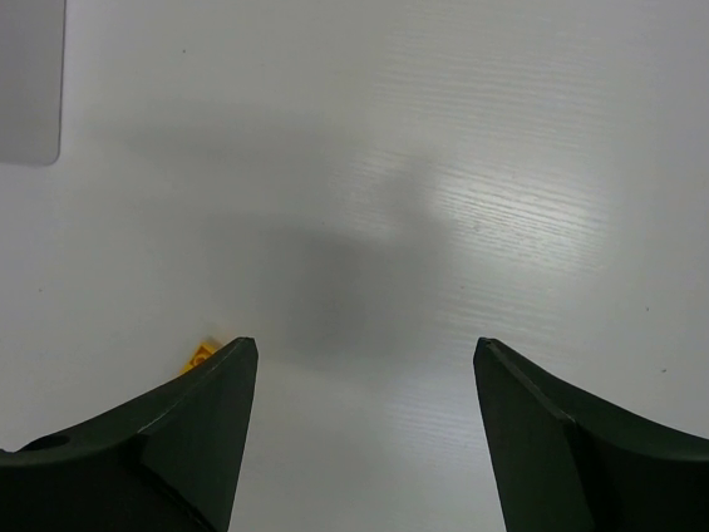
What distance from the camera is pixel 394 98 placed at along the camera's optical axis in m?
0.285

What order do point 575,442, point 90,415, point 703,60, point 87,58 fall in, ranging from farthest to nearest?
point 90,415, point 87,58, point 703,60, point 575,442

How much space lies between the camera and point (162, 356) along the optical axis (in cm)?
32.2

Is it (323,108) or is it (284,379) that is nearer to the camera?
(323,108)

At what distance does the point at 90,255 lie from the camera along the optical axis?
0.318 m

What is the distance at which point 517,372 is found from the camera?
0.109 metres

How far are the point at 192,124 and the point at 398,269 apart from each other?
150mm

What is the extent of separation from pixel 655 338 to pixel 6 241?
0.409 meters

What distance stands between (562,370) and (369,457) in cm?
13.4

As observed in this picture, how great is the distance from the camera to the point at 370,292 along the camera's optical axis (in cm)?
30.2

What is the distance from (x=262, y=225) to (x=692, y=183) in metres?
0.251

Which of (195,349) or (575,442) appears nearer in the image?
(575,442)

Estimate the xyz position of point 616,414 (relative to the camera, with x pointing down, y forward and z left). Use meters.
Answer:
(0.026, 0.084, -0.046)

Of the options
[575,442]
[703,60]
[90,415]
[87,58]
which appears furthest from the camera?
[90,415]

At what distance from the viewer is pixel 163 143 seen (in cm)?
30.3

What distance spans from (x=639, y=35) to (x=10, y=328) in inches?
16.70

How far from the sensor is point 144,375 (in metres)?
0.326

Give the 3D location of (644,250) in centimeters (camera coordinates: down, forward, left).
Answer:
(-0.9, 28.1, -17.0)

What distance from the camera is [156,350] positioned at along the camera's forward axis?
0.322m

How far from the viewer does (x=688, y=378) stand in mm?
288

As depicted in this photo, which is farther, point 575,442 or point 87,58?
point 87,58

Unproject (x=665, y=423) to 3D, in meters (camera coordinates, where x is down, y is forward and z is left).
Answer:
(0.097, 0.293, -0.192)

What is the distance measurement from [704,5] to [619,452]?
30.1 cm
